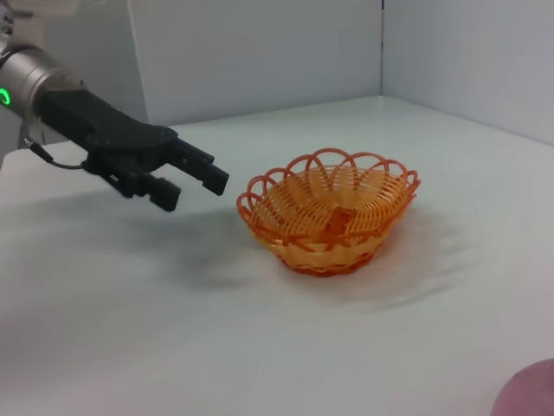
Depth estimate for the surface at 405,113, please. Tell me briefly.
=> Roughly 76.8 cm from the viewpoint.
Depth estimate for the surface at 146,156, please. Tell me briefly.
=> Roughly 40.6 cm from the viewpoint.
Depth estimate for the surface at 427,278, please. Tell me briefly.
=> Roughly 35.4 cm from the viewpoint.
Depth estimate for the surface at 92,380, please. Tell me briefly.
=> Roughly 28.2 cm from the viewpoint.
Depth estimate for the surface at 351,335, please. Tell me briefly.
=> Roughly 30.3 cm from the viewpoint.
